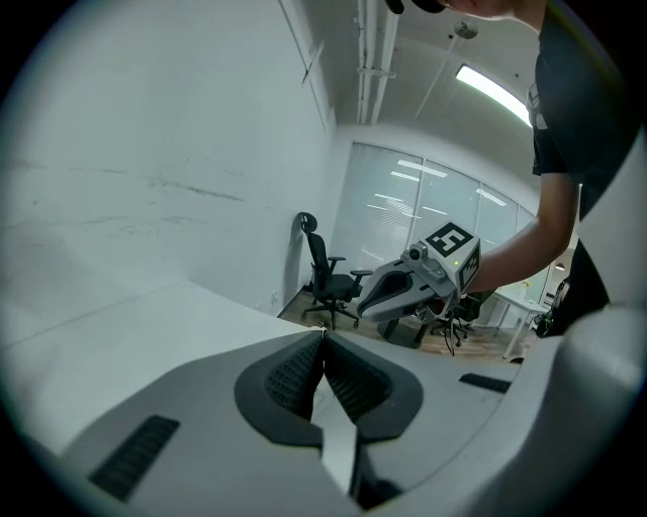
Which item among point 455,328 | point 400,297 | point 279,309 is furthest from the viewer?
point 455,328

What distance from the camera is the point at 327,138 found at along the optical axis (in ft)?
5.916

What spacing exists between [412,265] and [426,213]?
101.89 inches

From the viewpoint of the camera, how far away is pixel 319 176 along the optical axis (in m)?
1.909

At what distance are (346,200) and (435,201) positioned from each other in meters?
1.503

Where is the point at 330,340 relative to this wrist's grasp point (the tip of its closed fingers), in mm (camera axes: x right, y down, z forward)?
(-4, 3, -14)

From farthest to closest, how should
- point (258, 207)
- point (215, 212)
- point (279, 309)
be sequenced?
point (279, 309)
point (258, 207)
point (215, 212)

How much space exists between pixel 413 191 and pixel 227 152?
100.70 inches

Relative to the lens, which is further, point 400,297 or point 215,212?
point 215,212

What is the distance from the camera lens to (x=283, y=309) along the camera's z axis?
1830 mm

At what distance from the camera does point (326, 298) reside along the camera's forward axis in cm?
170.5

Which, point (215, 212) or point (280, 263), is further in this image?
point (280, 263)

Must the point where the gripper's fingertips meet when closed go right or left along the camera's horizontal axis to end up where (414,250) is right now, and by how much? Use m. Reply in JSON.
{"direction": "right", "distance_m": 0.132}

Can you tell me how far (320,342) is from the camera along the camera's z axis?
0.098 m

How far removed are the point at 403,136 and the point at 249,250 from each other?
9.570 feet

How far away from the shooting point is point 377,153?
212.4 centimetres

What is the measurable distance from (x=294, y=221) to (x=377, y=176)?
1628mm

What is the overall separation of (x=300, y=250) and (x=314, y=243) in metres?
0.538

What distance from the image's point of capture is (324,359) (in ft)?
0.320

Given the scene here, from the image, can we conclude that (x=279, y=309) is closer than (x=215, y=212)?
No

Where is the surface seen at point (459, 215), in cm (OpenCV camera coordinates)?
(234.1, -73.9, 209.6)

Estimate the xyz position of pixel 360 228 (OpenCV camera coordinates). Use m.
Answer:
(0.568, -0.465, 2.357)

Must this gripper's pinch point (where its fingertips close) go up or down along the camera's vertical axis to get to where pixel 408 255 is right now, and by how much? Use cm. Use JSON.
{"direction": "up", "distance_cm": 5.7}

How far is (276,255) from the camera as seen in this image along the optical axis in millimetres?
1280

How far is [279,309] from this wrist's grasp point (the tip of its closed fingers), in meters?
1.731

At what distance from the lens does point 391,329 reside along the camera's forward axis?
5.807ft

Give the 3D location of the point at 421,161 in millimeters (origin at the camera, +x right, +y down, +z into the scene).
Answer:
(1609, -1622, 2047)
